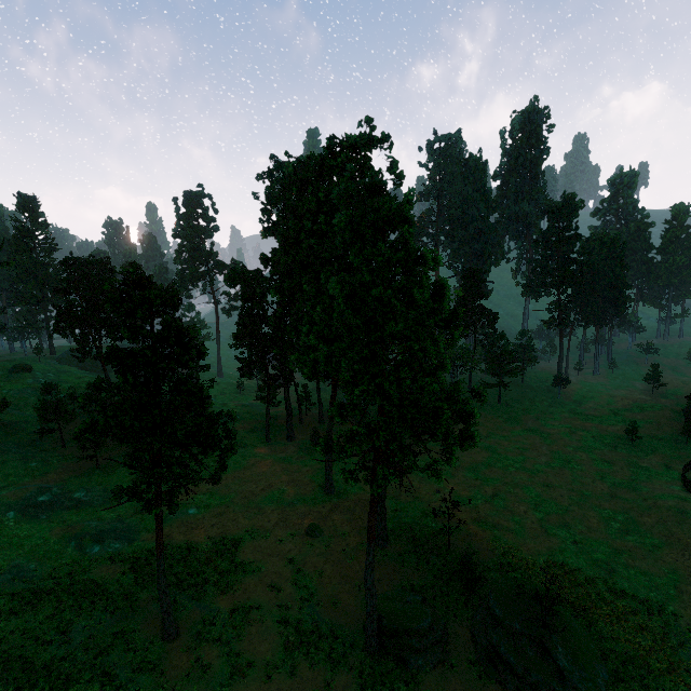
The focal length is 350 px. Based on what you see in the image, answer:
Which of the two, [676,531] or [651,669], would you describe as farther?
[676,531]

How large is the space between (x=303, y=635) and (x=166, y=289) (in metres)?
25.0

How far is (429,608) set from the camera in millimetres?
25734

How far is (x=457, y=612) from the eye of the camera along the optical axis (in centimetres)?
2595

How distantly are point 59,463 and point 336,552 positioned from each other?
34147 millimetres

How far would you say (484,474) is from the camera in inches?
1736

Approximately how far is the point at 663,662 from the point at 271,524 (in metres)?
30.9

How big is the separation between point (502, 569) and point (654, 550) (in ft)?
47.1

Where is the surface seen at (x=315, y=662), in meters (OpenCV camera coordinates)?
(-1.94, 20.74, 22.61)

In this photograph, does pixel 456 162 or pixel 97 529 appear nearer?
pixel 97 529

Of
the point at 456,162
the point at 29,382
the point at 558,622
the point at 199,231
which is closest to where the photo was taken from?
the point at 558,622

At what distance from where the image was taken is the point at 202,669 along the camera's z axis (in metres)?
21.7

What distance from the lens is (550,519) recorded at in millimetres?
35438

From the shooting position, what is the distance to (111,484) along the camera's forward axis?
37906 mm

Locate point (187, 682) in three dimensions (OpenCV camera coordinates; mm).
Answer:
(-9643, 20569, 21062)

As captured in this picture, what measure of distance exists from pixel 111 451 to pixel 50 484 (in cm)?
818

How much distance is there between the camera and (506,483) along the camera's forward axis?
42.1 m

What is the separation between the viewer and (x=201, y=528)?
34.1m

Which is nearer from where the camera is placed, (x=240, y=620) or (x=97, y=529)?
(x=240, y=620)

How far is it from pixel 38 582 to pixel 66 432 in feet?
90.3

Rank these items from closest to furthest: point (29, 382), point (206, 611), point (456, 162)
point (206, 611) → point (29, 382) → point (456, 162)

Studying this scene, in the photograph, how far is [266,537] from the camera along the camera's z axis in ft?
109

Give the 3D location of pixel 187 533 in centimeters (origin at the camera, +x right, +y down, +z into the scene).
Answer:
(-1524, 1815, 3328)
